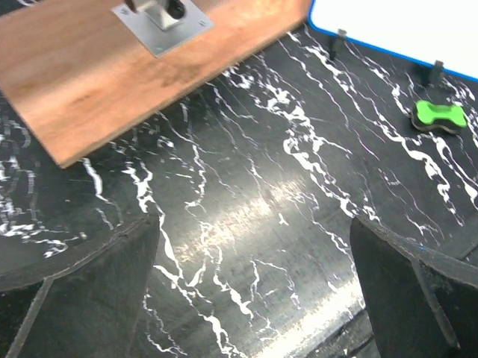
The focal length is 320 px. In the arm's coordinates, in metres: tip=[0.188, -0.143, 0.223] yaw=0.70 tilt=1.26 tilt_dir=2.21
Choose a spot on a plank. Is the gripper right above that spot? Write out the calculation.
Plank: pixel (84, 83)
Where the gripper would land: (219, 271)
Gap right in the picture ≈ -0.175 m
Gap up in the picture ≈ 0.215 m
Picture right, in the arm's axes = (cos(yaw), sin(yaw)) = (cos(0.70), sin(0.70)) = (0.765, 0.644)
Picture up, in the arm's axes = (-sin(yaw), cos(yaw)) = (-0.644, 0.765)
Move = gap right × picture right + gap up × picture up = -0.175 × (0.765, 0.644) + 0.215 × (-0.644, 0.765) = (-0.272, 0.052) m
New position = tip + move = (0.188, -0.143) + (-0.272, 0.052) = (-0.084, -0.091) m
Distance to move = √((-0.272)² + 0.052²) = 0.277 m
Lined up (within 0.02 m)? 0.277 ≥ 0.02, so no
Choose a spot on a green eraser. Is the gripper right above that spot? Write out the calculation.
Green eraser: pixel (432, 115)
Where the gripper would land: (219, 271)
Gap right in the picture ≈ 0.282 m
Gap up in the picture ≈ 0.210 m
Picture right, in the arm's axes = (cos(yaw), sin(yaw)) = (cos(0.70), sin(0.70)) = (0.765, 0.644)
Picture up, in the arm's axes = (-sin(yaw), cos(yaw)) = (-0.644, 0.765)
Move = gap right × picture right + gap up × picture up = 0.282 × (0.765, 0.644) + 0.210 × (-0.644, 0.765) = (0.080, 0.342) m
New position = tip + move = (0.188, -0.143) + (0.080, 0.342) = (0.268, 0.199) m
Distance to move = √(0.080² + 0.342²) = 0.351 m
Lined up (within 0.02 m)? 0.351 ≥ 0.02, so no
